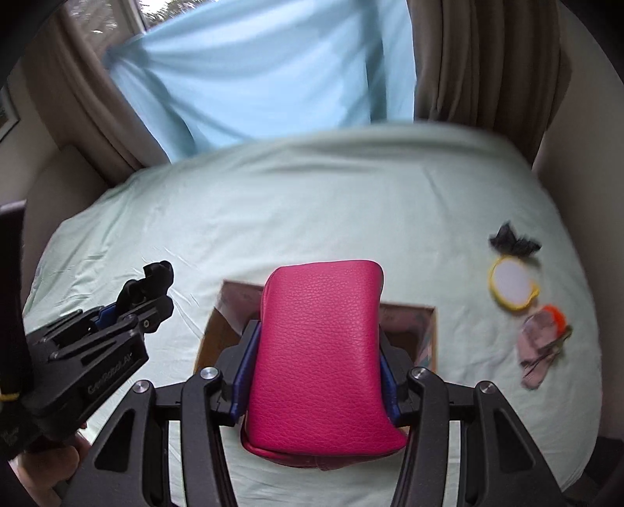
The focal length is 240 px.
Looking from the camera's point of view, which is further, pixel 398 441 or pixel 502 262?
pixel 502 262

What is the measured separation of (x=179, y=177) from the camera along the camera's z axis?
693mm

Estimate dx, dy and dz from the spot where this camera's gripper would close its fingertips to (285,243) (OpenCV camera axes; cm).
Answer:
(-5.1, -7.9, 33.7)

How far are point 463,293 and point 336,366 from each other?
36.7 cm

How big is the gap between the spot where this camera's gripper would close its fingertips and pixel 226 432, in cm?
31.8

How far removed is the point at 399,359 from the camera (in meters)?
0.084

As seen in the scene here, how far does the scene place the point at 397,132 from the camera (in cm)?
54.3

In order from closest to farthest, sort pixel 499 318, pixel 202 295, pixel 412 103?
pixel 499 318 < pixel 202 295 < pixel 412 103

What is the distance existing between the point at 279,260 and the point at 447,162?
486mm

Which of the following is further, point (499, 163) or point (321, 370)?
point (499, 163)

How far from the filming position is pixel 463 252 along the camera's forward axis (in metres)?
0.387

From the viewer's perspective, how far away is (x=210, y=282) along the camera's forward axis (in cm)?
45.1

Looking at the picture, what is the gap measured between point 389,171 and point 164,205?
64.7 cm

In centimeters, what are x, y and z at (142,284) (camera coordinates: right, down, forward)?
(-12.3, 1.4, 14.4)

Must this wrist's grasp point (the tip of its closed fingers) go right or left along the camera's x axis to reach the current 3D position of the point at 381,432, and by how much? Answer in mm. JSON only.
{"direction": "right", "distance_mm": 23}

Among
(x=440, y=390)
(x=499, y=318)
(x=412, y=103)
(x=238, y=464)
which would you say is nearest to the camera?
(x=440, y=390)

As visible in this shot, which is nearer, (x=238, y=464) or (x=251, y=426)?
(x=251, y=426)

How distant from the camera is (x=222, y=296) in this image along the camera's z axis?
0.333m

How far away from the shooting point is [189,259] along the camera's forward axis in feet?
1.619

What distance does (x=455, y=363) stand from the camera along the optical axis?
11.76 inches

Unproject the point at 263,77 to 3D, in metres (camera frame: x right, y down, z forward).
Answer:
(-0.168, -0.663, 0.645)

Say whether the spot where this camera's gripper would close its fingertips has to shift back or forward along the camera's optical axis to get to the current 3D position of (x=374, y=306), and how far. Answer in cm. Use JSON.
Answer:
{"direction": "back", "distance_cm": 3.1}

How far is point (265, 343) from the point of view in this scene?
3.70 inches

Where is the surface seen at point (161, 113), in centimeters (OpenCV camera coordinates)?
(-65.2, -66.2, 73.8)

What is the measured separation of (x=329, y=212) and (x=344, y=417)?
446 mm

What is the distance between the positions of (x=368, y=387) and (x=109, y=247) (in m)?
0.876

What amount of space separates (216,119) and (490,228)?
3.289 feet
